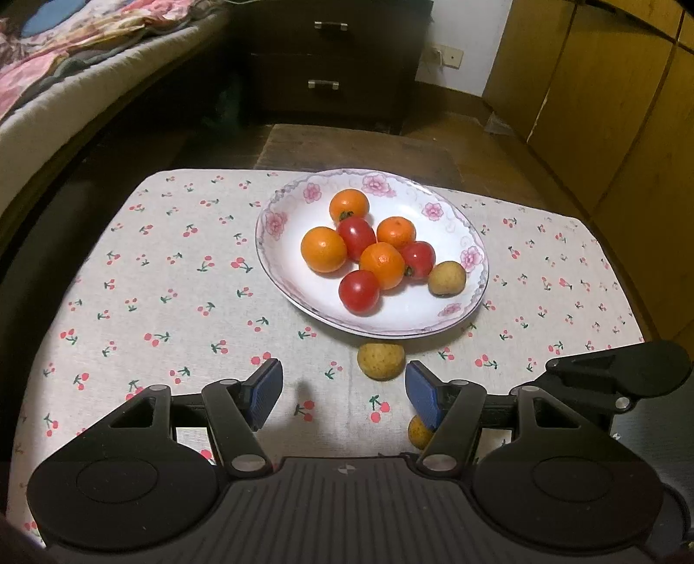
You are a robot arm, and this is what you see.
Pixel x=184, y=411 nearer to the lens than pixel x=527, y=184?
yep
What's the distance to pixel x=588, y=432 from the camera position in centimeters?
5.9 centimeters
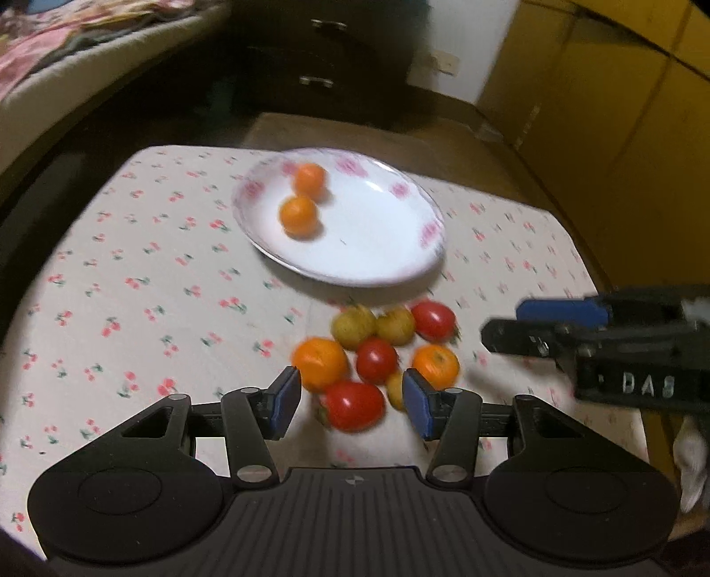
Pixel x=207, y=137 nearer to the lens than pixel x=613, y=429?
nope
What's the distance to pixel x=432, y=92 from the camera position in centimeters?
122.4 centimeters
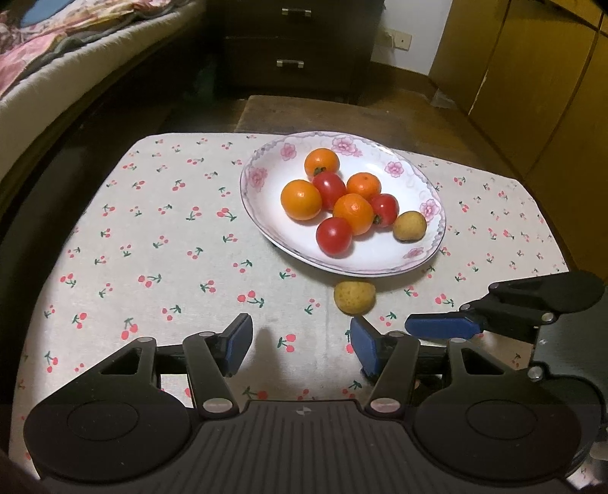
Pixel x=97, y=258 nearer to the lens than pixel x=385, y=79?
yep
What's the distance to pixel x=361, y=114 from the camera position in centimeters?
42.6 centimeters
